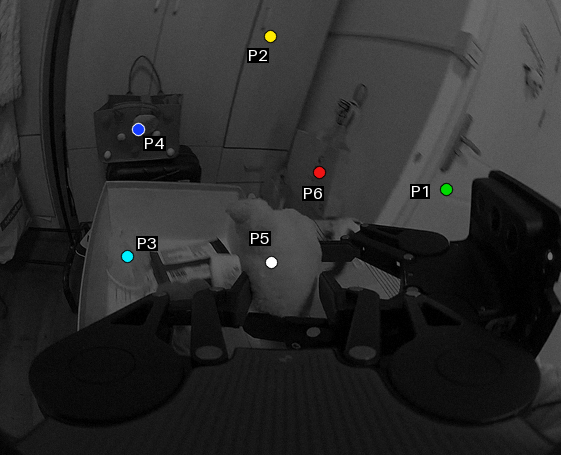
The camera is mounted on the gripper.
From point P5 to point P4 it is 76.0 centimetres.
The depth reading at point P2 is 87.6 centimetres.
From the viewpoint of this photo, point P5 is 13.8 centimetres away.
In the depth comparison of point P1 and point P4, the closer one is point P4.
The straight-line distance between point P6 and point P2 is 59.7 centimetres.
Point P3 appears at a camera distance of 28.0 centimetres.
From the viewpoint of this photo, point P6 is 96.0 centimetres away.
